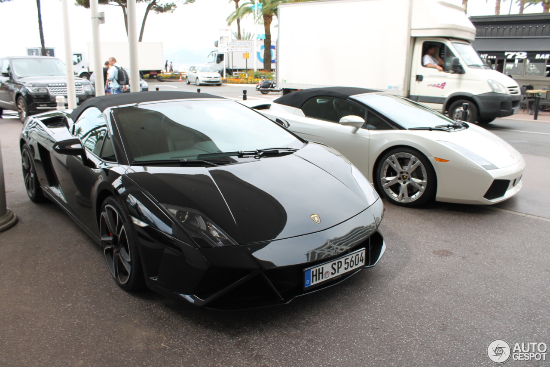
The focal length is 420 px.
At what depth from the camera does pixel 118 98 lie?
11.9 ft

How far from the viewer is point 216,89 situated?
28203 mm

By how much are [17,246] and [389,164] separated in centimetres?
373

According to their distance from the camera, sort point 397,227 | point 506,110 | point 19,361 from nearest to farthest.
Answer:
1. point 19,361
2. point 397,227
3. point 506,110

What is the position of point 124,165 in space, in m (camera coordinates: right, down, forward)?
(-1.02, -0.12, 2.88)

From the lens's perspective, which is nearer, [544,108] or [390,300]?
[390,300]

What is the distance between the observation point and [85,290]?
9.45 feet

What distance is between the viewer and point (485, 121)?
40.0 ft

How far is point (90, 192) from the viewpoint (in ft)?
10.3

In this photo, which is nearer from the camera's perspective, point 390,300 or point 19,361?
point 19,361

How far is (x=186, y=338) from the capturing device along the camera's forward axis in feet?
7.74

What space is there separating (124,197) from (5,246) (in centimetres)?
174

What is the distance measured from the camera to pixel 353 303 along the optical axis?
2.69m

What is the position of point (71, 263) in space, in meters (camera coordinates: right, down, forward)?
(-1.59, 0.63, 3.30)

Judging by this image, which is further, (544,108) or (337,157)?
(544,108)

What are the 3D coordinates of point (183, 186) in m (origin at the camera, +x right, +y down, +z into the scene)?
(-0.57, 0.02, 2.60)

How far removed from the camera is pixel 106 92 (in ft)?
37.6

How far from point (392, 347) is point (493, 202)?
8.66ft

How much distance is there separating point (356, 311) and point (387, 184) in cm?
240

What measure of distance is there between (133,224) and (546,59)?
64.0 feet

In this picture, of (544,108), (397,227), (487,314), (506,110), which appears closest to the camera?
(487,314)

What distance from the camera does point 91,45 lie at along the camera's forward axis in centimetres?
3359

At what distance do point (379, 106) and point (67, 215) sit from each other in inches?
144
